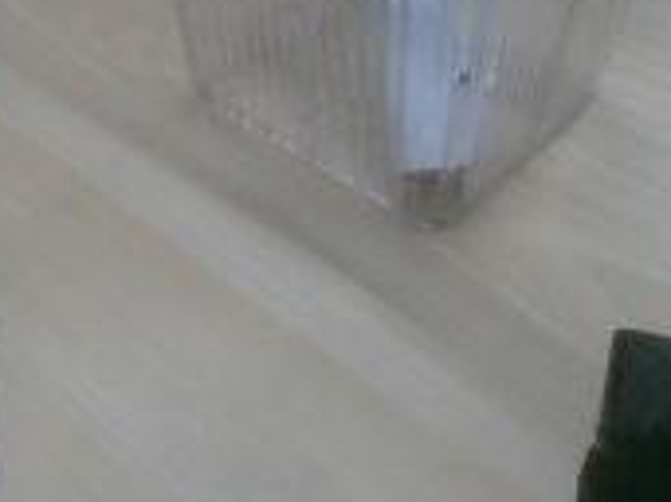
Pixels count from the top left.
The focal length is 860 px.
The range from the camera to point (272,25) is 22.4 cm.
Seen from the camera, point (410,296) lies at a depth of 22.2 cm.
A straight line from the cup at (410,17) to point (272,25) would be 4.7 cm long.
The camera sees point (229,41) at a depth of 24.1 cm.
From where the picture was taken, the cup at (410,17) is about 19.1 cm away.
